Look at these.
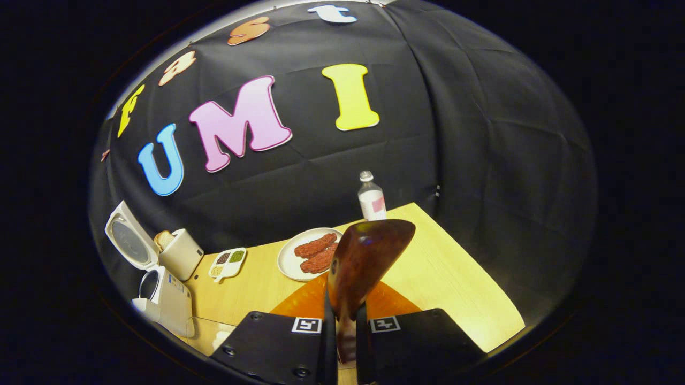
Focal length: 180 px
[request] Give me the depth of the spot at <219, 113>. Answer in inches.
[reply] 16.0
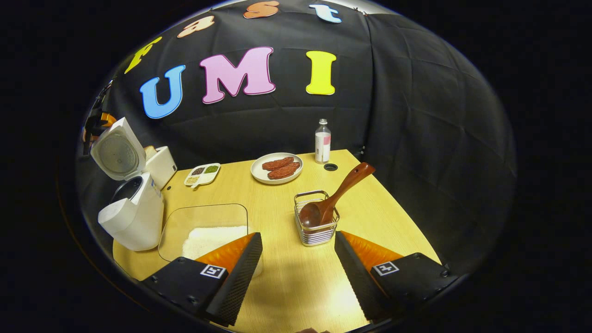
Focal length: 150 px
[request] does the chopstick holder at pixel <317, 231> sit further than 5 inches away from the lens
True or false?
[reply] True.
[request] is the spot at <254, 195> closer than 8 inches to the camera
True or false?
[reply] False.
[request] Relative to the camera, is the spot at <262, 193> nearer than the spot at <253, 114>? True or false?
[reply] True.
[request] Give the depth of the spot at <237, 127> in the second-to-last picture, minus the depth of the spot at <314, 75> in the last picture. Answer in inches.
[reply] -5.2
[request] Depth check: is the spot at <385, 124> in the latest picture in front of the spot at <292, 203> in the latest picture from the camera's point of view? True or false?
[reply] False.
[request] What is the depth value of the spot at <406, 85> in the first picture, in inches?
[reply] 20.0
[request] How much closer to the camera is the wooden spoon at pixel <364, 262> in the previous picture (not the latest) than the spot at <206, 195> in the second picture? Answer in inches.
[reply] 15.3
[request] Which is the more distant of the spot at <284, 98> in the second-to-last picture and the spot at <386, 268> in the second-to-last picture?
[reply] spot at <284, 98> in the second-to-last picture
